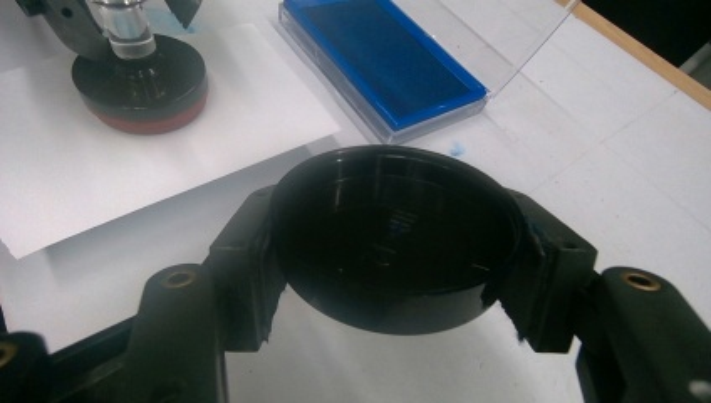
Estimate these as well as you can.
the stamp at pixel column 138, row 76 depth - 15.0 cm.
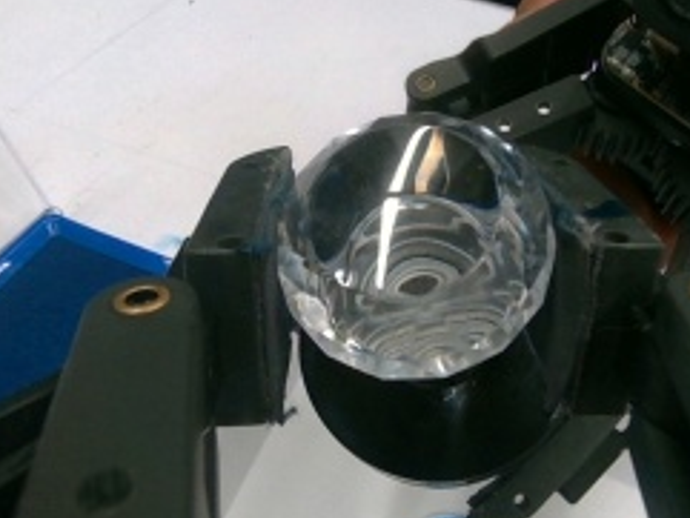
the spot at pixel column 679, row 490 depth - 6.8 cm.
